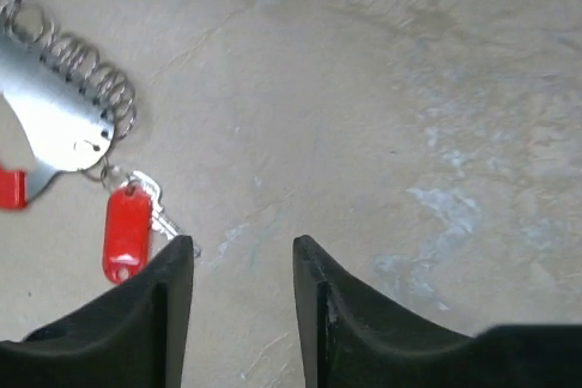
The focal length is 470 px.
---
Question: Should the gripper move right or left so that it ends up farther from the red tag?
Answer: right

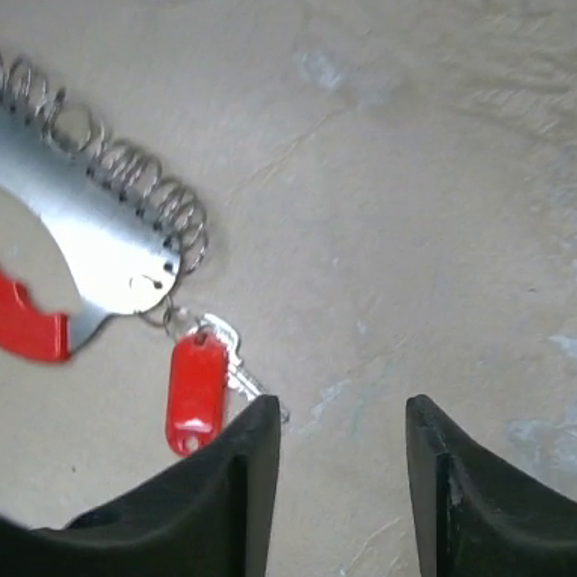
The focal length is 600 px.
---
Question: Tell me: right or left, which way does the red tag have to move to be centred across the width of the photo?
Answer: right

